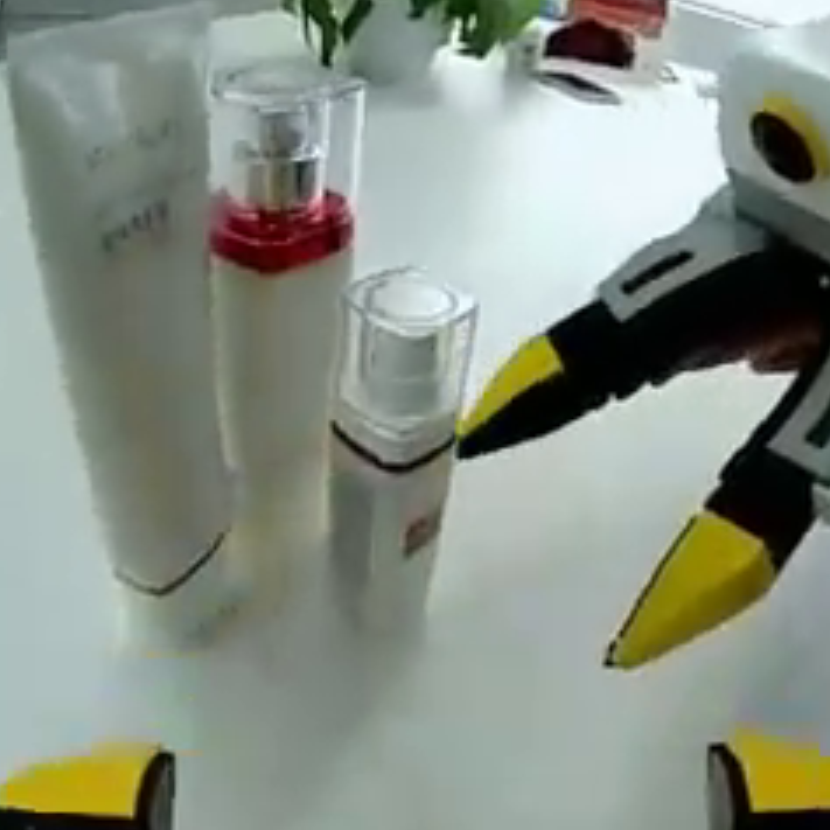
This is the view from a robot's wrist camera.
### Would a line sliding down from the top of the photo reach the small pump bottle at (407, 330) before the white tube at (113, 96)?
No

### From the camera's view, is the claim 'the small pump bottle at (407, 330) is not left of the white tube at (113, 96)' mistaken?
No

